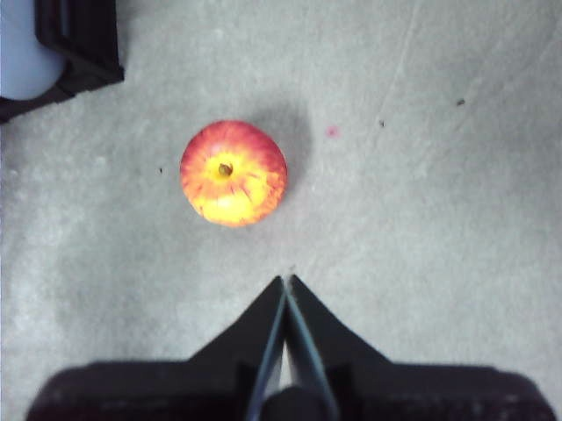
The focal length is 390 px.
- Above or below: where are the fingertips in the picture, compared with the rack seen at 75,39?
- The fingertips appear below the rack seen at 75,39 in the picture.
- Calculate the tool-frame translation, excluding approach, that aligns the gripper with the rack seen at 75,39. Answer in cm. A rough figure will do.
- You'd move 18 centimeters to the left and 9 centimeters up.
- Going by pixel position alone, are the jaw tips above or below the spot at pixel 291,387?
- The jaw tips appear above the spot at pixel 291,387 in the image.
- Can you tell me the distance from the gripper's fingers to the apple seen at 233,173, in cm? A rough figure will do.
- 15 centimeters, roughly.
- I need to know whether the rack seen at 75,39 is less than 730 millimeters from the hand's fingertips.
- Yep.
